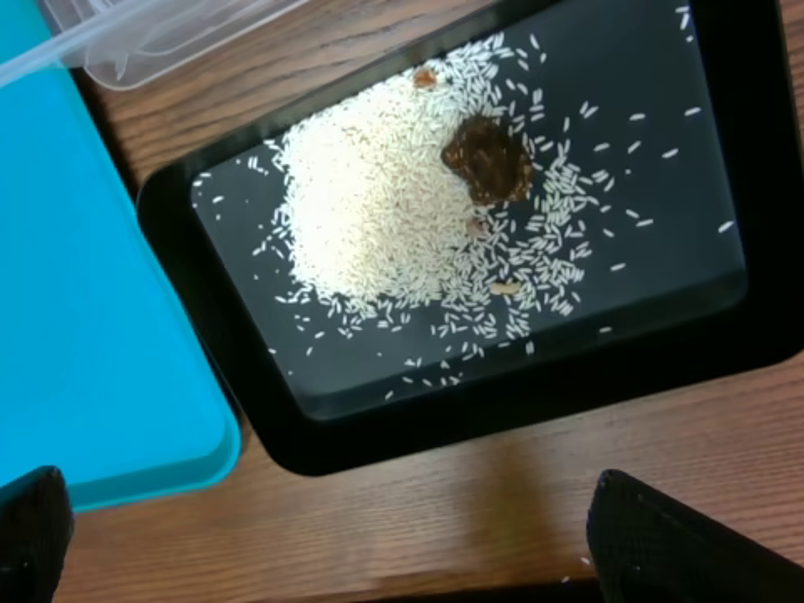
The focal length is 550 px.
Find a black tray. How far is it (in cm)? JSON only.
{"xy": [712, 312], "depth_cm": 26.9}
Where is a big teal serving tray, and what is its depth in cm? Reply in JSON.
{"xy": [2, 309], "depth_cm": 35.1}
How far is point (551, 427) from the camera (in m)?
0.311
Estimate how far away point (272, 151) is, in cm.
27.8
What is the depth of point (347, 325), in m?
0.309
